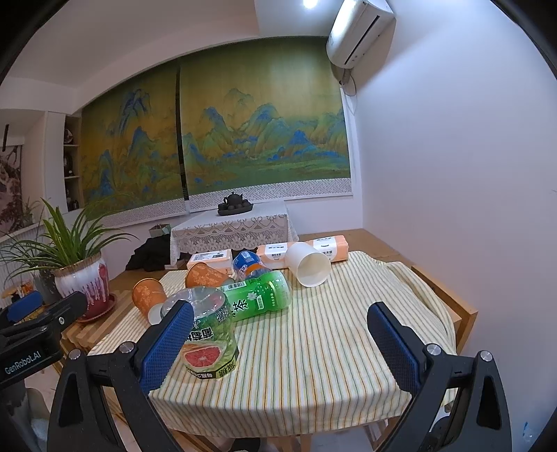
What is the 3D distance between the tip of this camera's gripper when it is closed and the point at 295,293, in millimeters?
292

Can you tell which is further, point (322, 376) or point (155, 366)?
point (322, 376)

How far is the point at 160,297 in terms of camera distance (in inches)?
12.99

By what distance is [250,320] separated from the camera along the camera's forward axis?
1.122ft

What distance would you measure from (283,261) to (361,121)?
1601mm

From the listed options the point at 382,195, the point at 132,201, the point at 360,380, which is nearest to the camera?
the point at 360,380

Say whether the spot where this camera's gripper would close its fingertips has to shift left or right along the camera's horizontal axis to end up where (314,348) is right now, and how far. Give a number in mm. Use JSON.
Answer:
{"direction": "right", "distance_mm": 46}

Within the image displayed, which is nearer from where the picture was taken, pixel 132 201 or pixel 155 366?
pixel 155 366

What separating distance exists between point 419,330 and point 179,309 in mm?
311

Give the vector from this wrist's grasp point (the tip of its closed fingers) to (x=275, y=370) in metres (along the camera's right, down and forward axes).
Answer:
(-0.006, 0.126, 0.104)

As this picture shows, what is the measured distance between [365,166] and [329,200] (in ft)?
1.47

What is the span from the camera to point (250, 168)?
5.827 feet

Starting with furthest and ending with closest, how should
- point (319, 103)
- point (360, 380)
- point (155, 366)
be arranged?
point (319, 103) > point (360, 380) > point (155, 366)

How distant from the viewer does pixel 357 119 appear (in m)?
1.60

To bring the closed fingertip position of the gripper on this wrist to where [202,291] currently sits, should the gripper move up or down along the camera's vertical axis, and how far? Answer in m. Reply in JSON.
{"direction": "down", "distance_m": 0.027}

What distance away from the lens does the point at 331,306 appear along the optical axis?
0.36m

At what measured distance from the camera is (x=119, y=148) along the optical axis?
5.350 ft

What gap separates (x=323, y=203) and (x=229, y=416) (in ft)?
6.00

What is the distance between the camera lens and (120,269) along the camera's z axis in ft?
6.59

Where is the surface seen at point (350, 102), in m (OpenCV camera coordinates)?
(0.643, -1.259, 1.588)

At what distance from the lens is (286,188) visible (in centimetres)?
182.9

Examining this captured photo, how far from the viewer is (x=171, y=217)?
6.090ft

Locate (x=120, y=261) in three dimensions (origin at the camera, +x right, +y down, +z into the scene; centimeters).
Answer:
(-184.0, 24.7, 198.4)

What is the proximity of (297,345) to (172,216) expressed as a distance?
1925 mm

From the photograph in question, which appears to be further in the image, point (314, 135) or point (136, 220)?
point (136, 220)

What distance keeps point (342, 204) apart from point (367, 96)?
98.5 cm

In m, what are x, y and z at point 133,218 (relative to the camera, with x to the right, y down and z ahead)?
(-1.507, -0.222, 1.842)
